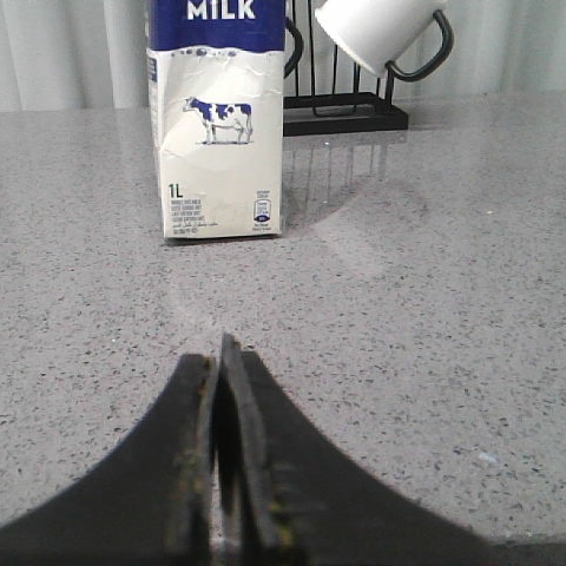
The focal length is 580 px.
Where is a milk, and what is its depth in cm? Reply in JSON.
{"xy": [214, 50], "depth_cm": 30.9}
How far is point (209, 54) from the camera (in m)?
0.310
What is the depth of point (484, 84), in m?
0.744
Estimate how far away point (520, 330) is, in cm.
26.1
